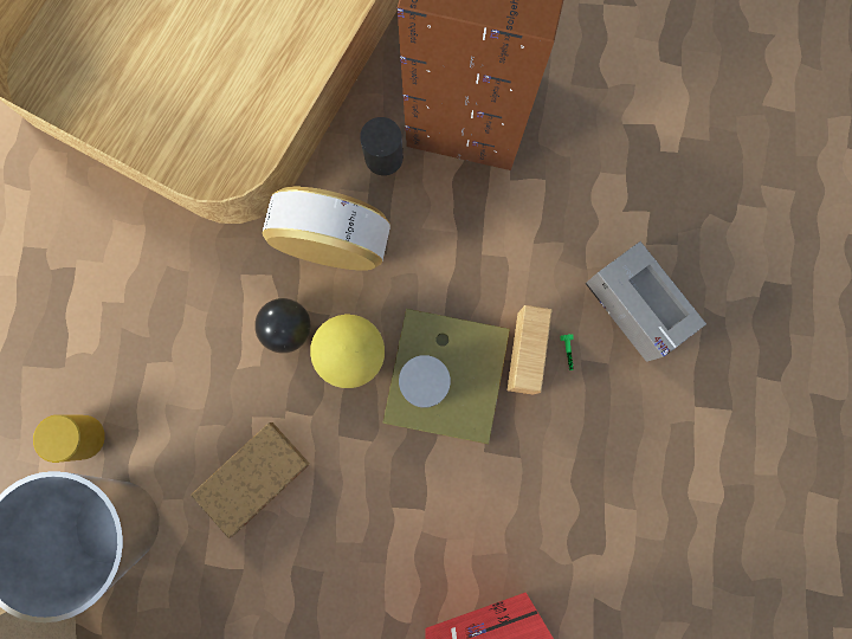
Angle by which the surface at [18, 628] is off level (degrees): 90
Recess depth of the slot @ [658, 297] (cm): 0.8
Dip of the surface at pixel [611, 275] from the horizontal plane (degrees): 1
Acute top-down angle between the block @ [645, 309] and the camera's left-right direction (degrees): 54
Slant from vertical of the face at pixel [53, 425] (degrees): 90
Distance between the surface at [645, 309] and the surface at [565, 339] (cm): 6.2
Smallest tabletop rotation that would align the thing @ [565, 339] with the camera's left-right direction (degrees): 83
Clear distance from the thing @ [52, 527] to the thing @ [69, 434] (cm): 1.6
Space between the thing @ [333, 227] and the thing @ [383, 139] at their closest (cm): 4.3
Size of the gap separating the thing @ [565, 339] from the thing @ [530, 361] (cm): 1.4
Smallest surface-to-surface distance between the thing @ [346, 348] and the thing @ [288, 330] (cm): 0.6
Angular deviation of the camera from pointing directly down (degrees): 8
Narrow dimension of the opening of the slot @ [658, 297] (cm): 1.9
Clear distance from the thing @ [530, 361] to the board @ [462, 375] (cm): 0.5
